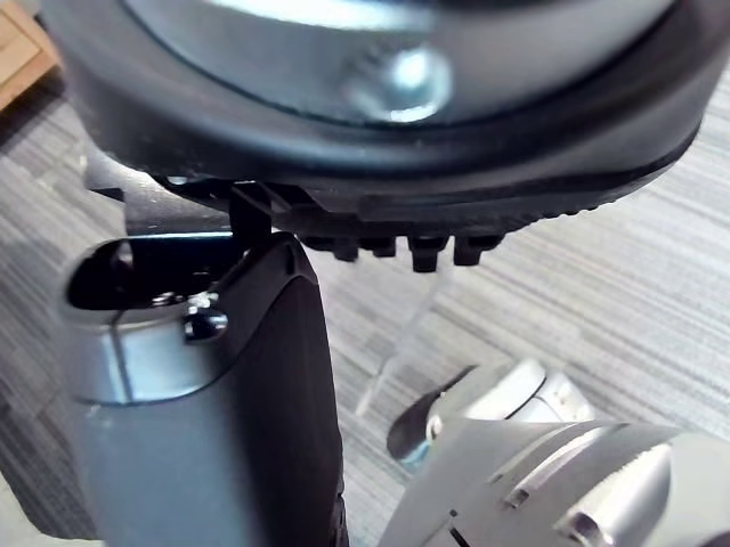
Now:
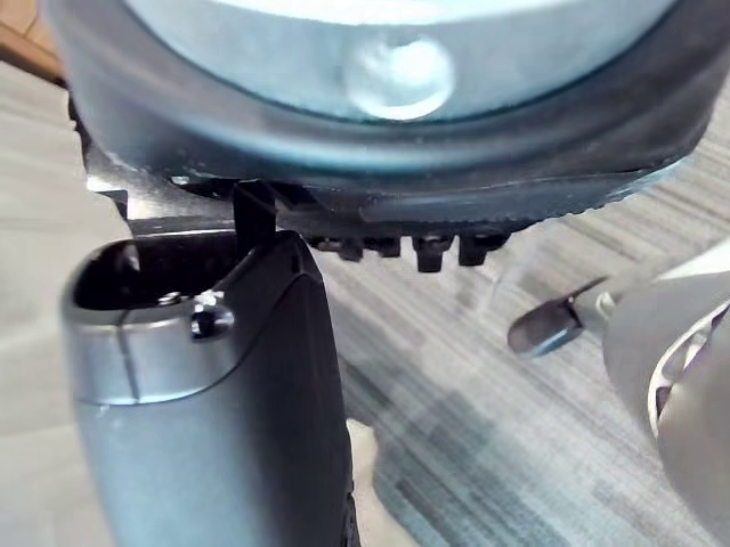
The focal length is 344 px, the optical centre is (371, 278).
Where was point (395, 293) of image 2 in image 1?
hidden
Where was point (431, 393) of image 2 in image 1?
hidden
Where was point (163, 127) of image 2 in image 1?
on the gripper
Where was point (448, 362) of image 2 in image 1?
hidden
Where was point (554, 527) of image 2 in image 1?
out of view
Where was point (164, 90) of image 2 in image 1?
moved
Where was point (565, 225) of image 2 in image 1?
[431, 299]
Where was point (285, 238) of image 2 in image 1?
on the gripper
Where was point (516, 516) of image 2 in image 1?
out of view
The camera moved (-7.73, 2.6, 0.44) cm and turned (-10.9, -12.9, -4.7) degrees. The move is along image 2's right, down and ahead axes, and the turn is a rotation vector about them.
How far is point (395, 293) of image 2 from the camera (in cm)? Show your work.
In image 1: hidden, so can't triangulate
Depth by eye: about 64.9 cm
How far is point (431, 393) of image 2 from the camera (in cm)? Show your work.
In image 1: hidden, so can't triangulate
Depth by eye: about 61.3 cm
